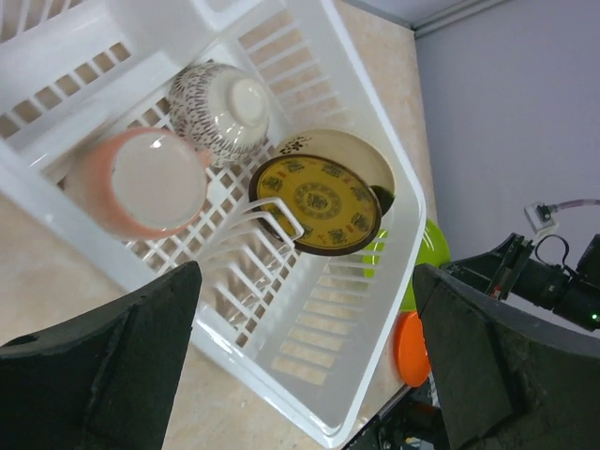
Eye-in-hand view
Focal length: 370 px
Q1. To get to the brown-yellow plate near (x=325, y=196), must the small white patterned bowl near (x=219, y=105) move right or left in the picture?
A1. Right.

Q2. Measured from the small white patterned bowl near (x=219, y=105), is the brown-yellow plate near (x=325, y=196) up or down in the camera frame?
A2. Down.

